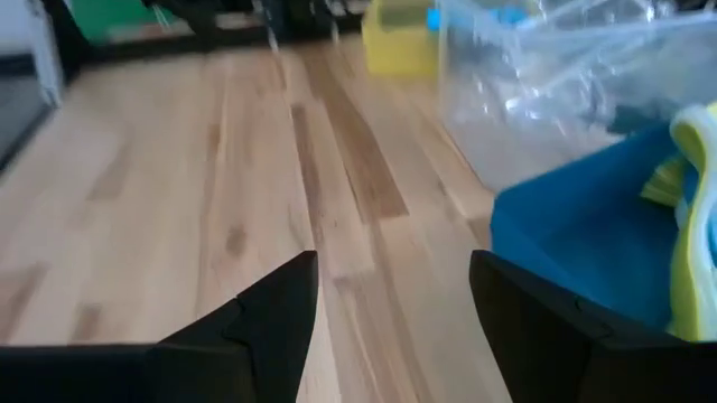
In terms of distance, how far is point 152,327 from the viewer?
25.7cm

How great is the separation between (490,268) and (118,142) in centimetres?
47.9

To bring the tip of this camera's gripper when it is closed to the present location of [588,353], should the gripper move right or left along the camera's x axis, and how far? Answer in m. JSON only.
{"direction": "right", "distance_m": 0.026}

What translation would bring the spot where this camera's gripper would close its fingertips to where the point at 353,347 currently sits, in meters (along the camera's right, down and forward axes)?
(-0.019, 0.078, 0.132)

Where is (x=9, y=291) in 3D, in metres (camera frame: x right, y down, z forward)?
(-0.280, 0.070, 0.283)

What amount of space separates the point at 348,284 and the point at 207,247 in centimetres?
12.8

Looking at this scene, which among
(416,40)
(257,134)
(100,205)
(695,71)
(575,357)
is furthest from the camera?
(416,40)

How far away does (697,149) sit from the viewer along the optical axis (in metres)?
0.272

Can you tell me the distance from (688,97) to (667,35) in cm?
10.5

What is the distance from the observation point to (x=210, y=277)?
28.6 centimetres

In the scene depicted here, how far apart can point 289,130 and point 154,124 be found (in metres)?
0.179

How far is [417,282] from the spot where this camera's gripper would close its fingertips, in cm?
17.4

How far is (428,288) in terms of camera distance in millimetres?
272

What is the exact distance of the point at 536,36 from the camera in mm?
227

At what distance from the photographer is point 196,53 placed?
0.620 m

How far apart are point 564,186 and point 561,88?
96 millimetres

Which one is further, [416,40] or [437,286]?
[416,40]

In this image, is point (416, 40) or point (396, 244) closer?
point (396, 244)

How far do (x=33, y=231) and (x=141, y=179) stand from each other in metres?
0.099

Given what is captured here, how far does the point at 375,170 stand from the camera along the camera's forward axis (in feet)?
1.226

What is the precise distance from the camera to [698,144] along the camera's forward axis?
271 mm

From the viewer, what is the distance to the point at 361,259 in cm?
29.3

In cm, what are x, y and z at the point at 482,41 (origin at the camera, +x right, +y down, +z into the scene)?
(9.6, -13.2, 29.8)

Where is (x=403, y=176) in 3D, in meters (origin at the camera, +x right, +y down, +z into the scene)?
(0.038, -0.026, 0.364)

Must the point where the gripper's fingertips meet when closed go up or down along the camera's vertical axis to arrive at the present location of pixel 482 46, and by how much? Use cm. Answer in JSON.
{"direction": "up", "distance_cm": 14.9}

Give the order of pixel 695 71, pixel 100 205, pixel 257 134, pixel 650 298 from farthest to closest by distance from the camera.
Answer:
pixel 257 134
pixel 100 205
pixel 695 71
pixel 650 298

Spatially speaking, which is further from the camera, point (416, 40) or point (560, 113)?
point (416, 40)
